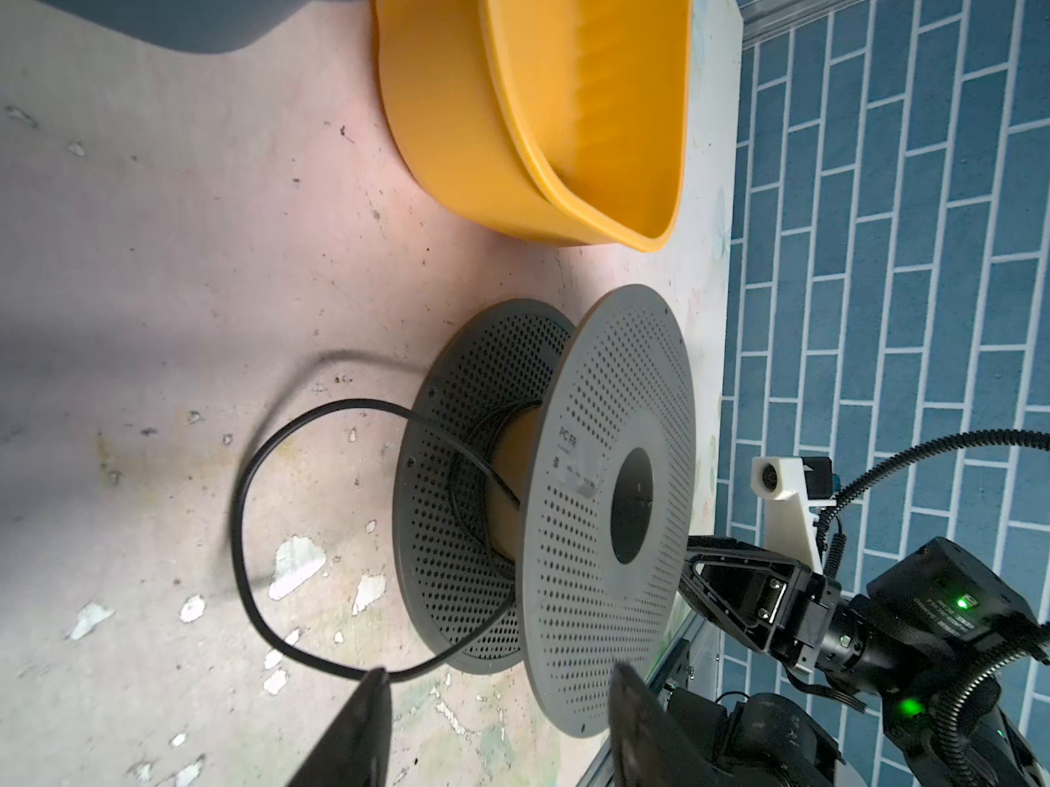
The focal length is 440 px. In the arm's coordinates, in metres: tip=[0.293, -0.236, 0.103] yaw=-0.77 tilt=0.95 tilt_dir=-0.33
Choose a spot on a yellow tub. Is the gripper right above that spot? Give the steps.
Yellow tub: at (537, 94)
Where the gripper would land: (274, 570)
Gap right in the image: about 0.147 m
Gap up in the image: about 0.204 m
Image right, in the arm's axes = (cos(yaw), sin(yaw)) = (cos(-0.77), sin(-0.77)) = (0.718, -0.696)
Image up, in the arm's axes = (-sin(yaw), cos(yaw)) = (0.696, 0.718)
Move = gap right * image right + gap up * image up = 0.147 * (0.718, -0.696) + 0.204 * (0.696, 0.718) = (0.248, 0.044) m
New position = tip + move = (0.293, -0.236) + (0.248, 0.044) = (0.541, -0.192) m
Distance to move = sqrt(0.248^2 + 0.044^2) = 0.252 m
Lined up (within 0.02 m)? 0.252 >= 0.02, so no
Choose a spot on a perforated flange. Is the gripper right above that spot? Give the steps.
Perforated flange: at (603, 528)
Where the gripper would land: (274, 570)
Gap right in the image: about 0.110 m
Gap up in the image: about -0.001 m
Image right, in the arm's axes = (cos(yaw), sin(yaw)) = (cos(-0.77), sin(-0.77)) = (0.718, -0.696)
Image up, in the arm's axes = (-sin(yaw), cos(yaw)) = (0.696, 0.718)
Move = gap right * image right + gap up * image up = 0.110 * (0.718, -0.696) + (-0.001) * (0.696, 0.718) = (0.078, -0.077) m
New position = tip + move = (0.293, -0.236) + (0.078, -0.077) = (0.371, -0.313) m
Distance to move = sqrt(0.078^2 + (-0.077)^2) = 0.110 m
Lined up (within 0.02 m)? 0.110 >= 0.02, so no
